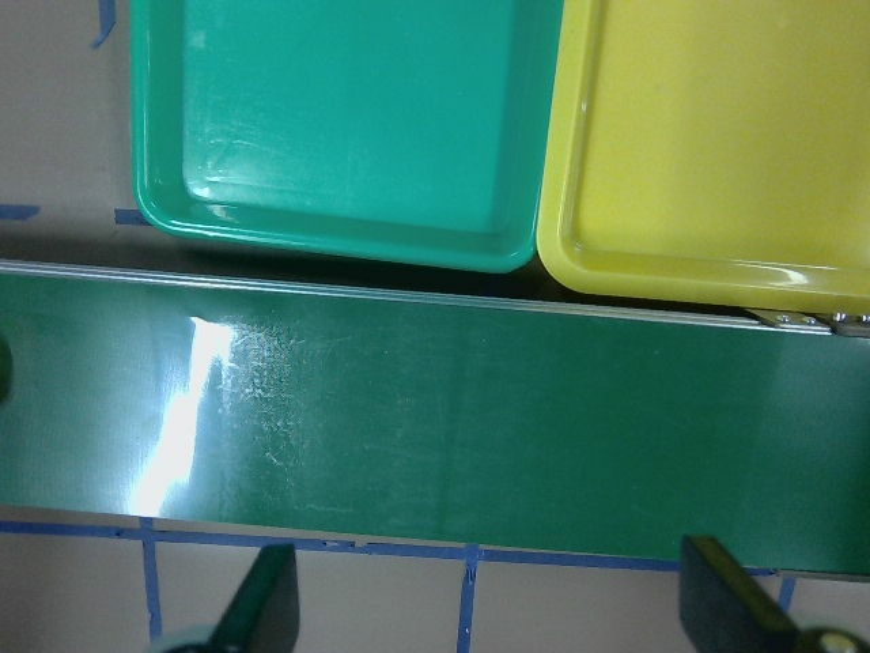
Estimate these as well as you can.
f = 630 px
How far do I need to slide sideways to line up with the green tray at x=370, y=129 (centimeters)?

left: 5.4 centimeters

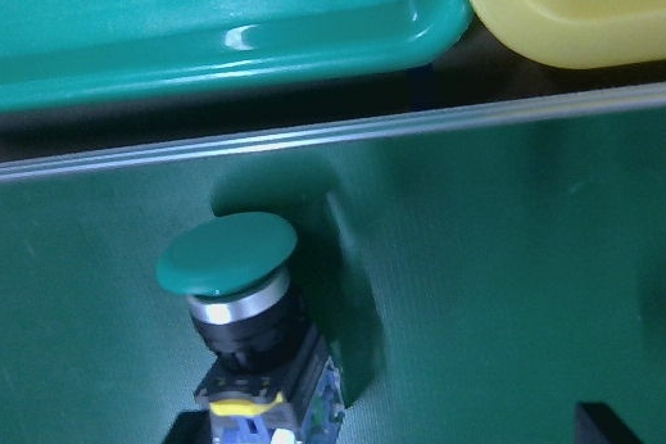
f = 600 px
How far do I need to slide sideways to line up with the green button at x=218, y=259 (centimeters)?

left: 4.6 centimeters

